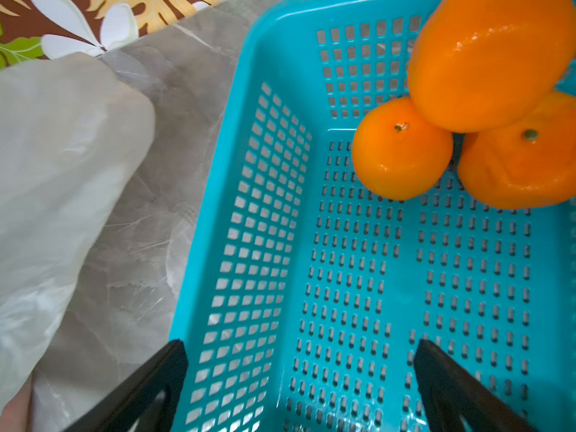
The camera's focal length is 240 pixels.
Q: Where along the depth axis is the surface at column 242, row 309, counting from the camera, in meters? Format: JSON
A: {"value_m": 0.179}
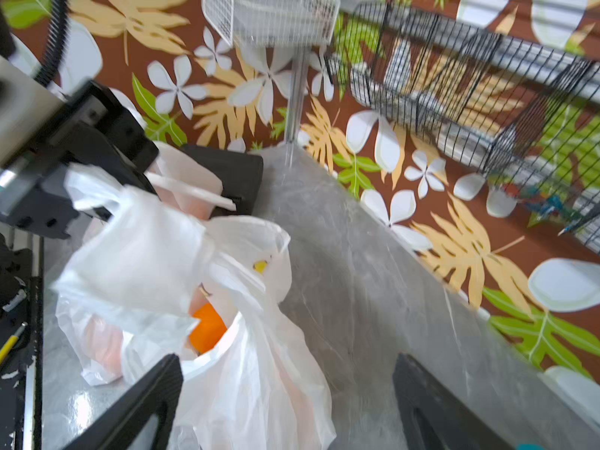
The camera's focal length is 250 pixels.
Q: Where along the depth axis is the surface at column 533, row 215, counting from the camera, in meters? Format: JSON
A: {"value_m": 0.445}
